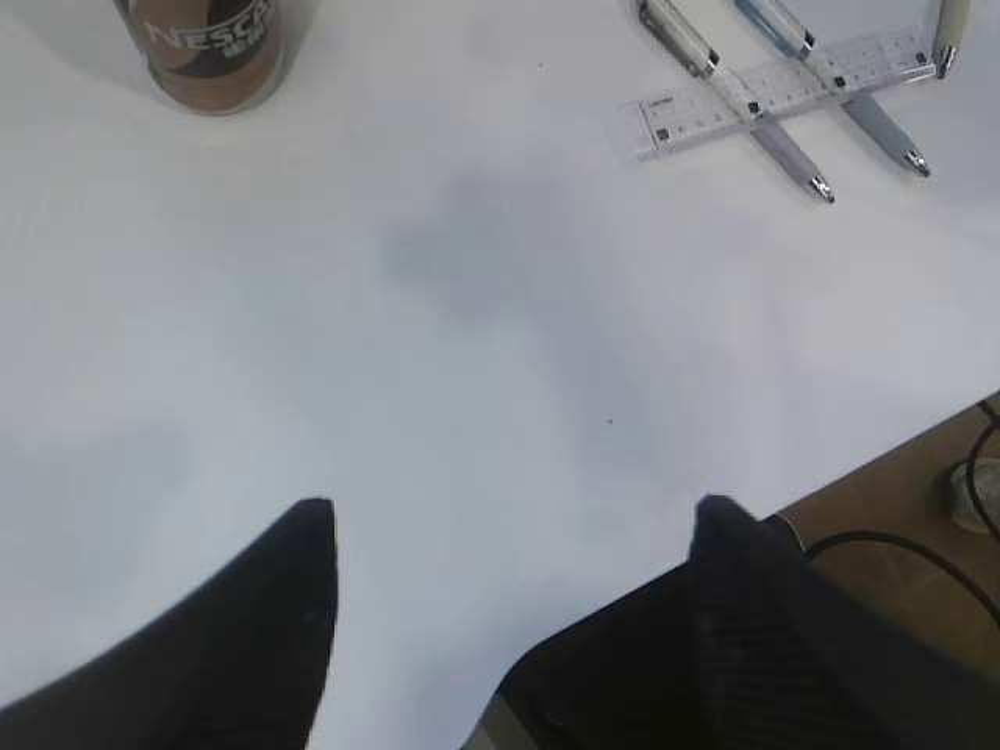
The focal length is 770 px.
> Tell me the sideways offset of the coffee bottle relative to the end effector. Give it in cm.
left: 10.9 centimeters
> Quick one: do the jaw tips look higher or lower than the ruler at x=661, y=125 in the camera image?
lower
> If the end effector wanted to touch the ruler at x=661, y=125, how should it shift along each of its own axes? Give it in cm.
right: 7.3 centimeters / up: 4.0 centimeters / forward: 28.3 centimeters
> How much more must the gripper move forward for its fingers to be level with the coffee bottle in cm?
roughly 20.3 centimeters
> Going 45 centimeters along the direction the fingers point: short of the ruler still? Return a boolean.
false
